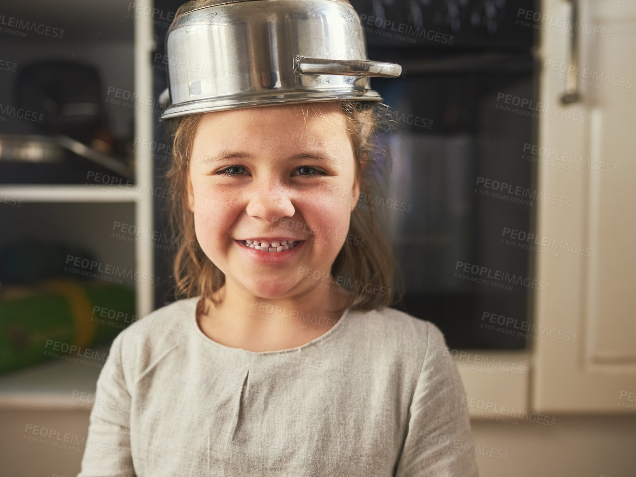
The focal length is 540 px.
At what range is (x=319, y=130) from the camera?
476 millimetres

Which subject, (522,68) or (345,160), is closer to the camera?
(345,160)

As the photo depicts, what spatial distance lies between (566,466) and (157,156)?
1.02 metres

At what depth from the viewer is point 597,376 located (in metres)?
1.04

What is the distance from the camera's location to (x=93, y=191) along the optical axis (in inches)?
40.4

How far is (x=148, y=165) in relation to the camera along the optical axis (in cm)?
99

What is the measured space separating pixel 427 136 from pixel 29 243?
0.94 m

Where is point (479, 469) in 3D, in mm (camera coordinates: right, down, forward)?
(332, 475, 1115)

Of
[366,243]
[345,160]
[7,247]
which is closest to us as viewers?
[345,160]

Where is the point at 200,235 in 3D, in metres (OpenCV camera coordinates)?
(-0.11, 0.00, 0.51)

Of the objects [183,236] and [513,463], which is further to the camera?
[513,463]

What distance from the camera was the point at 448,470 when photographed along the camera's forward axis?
50 cm

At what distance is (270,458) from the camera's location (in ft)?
1.65

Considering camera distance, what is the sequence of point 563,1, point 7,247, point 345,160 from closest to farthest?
point 345,160 < point 563,1 < point 7,247

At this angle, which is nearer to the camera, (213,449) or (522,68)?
(213,449)

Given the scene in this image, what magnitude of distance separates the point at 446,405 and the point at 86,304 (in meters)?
0.90

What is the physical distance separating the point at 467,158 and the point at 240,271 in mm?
638

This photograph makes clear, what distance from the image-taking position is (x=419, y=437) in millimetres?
514

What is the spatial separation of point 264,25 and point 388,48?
1.93 ft

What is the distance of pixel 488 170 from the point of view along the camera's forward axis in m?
1.01

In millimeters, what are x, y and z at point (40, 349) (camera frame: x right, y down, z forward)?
(-589, 236, 1154)

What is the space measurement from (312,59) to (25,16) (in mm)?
1036

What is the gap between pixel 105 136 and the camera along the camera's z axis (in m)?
1.17
